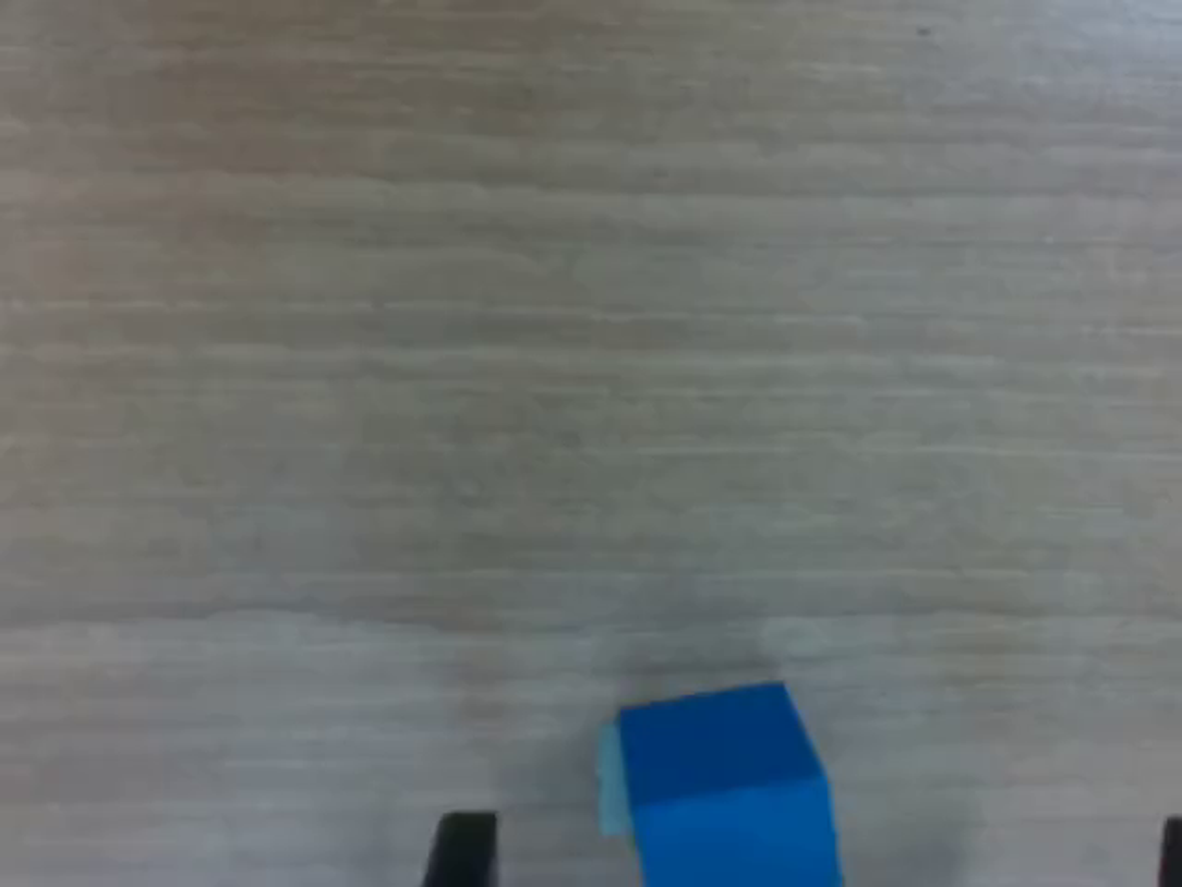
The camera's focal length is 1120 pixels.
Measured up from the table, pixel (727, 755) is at 0.017 m.
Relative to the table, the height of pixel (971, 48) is 0.000 m.
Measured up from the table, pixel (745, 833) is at 0.026 m.
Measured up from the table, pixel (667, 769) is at 0.017 m.
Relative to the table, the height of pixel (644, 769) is 0.016 m.
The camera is 0.148 m above the table.
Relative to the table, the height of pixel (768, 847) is 0.026 m.
